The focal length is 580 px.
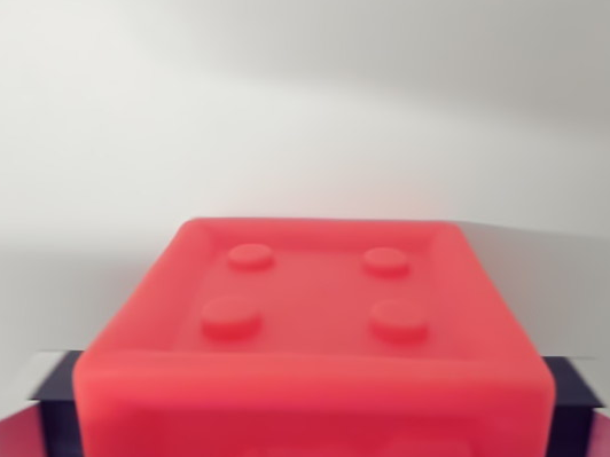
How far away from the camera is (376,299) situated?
0.307ft

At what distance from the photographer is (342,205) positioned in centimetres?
11.2

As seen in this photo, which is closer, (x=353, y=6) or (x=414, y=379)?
(x=414, y=379)

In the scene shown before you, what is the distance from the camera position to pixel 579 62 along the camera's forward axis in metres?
0.103

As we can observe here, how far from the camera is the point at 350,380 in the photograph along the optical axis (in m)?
0.072

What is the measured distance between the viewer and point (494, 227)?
0.369ft

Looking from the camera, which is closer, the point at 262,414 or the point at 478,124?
the point at 262,414

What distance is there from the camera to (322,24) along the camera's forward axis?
10.2 centimetres

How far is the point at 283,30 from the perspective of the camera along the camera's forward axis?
0.103 m

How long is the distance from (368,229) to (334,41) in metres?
0.036

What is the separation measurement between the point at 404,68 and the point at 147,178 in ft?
0.171

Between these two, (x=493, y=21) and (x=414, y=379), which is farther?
(x=493, y=21)

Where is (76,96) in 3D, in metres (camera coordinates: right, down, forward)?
(-0.042, -0.024, 0.108)

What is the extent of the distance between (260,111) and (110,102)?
0.090 feet

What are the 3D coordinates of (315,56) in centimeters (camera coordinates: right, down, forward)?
(0.2, -3.1, 10.4)

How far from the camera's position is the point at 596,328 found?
4.65 inches

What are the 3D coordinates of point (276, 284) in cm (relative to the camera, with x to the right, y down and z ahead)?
(-0.5, 0.9, 9.8)

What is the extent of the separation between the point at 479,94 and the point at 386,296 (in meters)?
0.041

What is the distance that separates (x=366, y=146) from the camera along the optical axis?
109 mm
